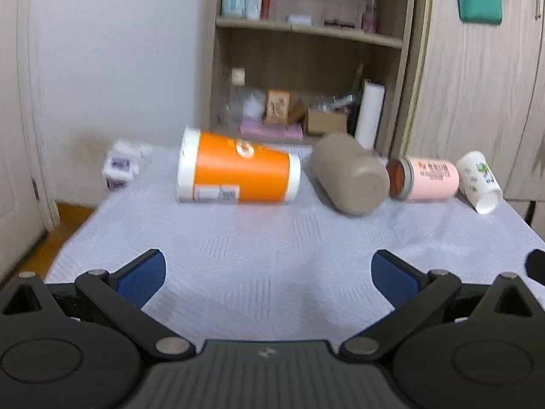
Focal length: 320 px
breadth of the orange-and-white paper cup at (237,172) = 7.4 cm
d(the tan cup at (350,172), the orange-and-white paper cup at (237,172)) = 12.6 cm
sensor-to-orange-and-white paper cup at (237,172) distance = 35.5 cm
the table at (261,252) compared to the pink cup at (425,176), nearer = the table
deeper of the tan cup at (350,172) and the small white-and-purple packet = the small white-and-purple packet
